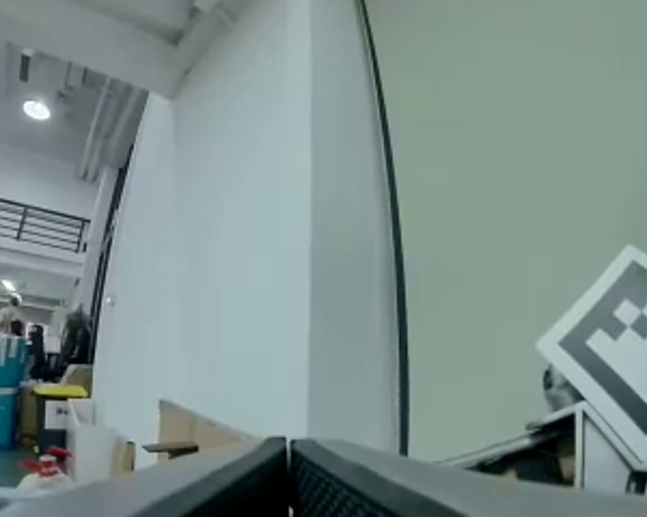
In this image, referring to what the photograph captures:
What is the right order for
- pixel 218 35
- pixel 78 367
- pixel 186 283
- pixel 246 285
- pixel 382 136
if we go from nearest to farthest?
pixel 246 285, pixel 382 136, pixel 186 283, pixel 218 35, pixel 78 367

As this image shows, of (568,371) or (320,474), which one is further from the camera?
(568,371)

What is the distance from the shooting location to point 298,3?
83.2 cm

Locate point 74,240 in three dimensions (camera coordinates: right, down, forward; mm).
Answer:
(-4886, -442, 5371)

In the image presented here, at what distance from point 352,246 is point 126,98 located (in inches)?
229.84

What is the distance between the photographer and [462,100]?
2.193 feet

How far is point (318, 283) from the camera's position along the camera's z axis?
0.539m

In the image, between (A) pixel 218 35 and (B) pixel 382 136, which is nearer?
(B) pixel 382 136

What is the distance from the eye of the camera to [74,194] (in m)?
5.520

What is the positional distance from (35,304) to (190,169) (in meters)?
5.919

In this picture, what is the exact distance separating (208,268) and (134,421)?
2.750 ft

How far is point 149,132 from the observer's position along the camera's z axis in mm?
2261

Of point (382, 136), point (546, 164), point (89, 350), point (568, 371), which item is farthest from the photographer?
point (89, 350)

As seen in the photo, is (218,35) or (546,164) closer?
(546,164)

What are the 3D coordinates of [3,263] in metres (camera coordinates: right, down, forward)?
(-5.727, -0.015, 4.280)

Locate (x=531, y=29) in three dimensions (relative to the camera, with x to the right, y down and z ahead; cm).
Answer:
(45.8, -50.2, 57.8)

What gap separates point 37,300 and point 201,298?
6.228 m

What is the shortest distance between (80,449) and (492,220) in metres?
1.734

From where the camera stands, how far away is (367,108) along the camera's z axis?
0.818 metres

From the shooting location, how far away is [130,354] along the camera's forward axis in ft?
4.334

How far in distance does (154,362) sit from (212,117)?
980mm

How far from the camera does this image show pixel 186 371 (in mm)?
830

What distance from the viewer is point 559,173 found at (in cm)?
50.2
